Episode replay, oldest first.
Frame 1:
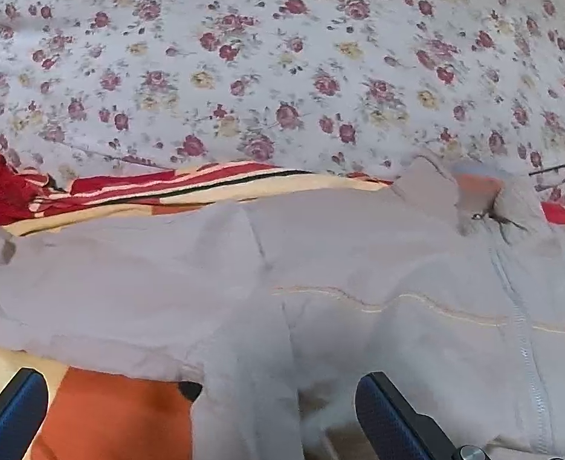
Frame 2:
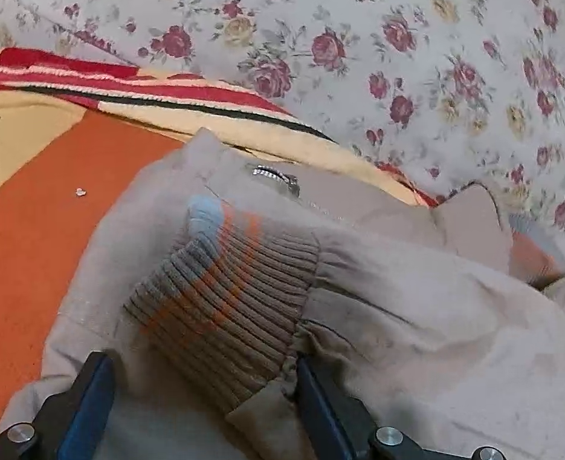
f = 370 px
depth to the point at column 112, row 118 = 23.0 cm
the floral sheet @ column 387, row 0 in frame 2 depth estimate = 24.3 cm
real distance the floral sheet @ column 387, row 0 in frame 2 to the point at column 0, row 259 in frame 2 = 30.4 cm
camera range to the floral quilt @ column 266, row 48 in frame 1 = 40.0 cm
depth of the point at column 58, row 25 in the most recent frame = 23.8 cm
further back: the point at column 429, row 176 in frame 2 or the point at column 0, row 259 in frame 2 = The point at column 429, row 176 in frame 2
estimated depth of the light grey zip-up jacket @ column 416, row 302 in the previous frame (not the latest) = 22.7 cm
